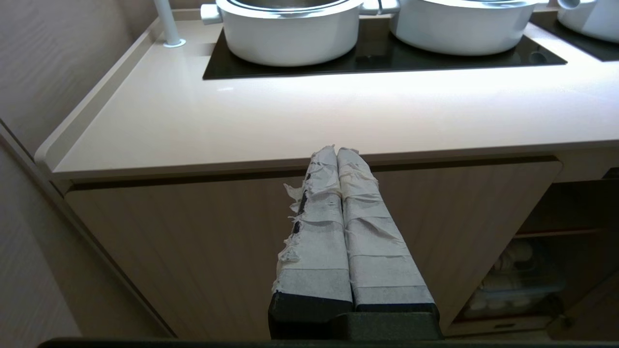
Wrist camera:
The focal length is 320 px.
1. What's the distance between the point near [218, 252] and the counter near [290, 121]? Tell me briefly.
roughly 30.1 cm
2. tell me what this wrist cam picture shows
A gripper with tape-wrapped fingers points toward a pale counter with white pots on a black cooktop, with wood-look cabinets underneath.
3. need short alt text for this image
Taped gripper facing a kitchen counter with white pots
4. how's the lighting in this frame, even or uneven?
Uneven, bright top and dim below
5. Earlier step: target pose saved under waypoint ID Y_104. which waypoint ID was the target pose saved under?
The target pose was saved under waypoint ID Y_104.
